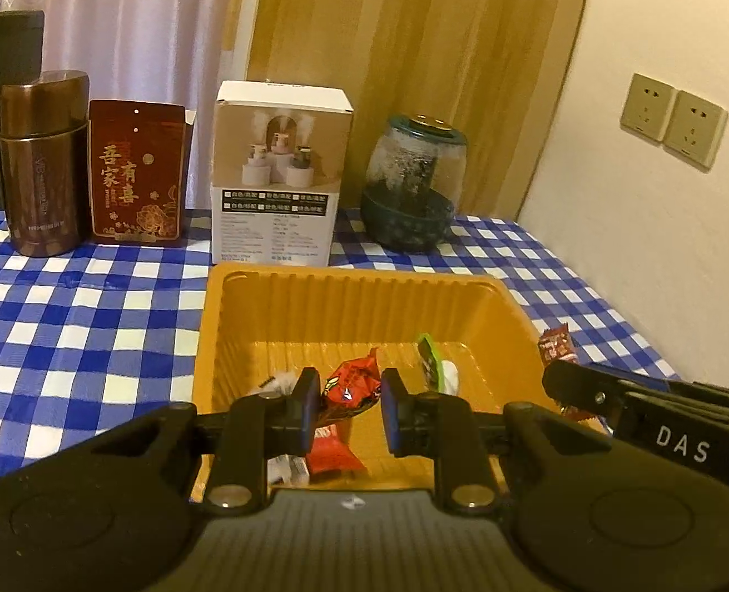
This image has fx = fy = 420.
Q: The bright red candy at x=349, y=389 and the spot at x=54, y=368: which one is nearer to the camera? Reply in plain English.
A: The bright red candy at x=349, y=389 is in front.
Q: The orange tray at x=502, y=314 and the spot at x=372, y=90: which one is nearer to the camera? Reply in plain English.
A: The orange tray at x=502, y=314 is in front.
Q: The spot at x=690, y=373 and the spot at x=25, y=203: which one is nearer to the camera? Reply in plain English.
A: The spot at x=25, y=203 is in front.
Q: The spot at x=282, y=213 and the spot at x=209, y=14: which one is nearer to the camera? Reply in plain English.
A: The spot at x=282, y=213 is in front.
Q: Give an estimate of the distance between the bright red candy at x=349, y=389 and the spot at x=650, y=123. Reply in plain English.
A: They're about 23.0 inches apart.
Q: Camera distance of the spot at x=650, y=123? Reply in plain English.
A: That's 17.8 inches.
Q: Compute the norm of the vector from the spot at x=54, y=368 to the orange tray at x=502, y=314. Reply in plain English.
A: Roughly 15.7 inches.
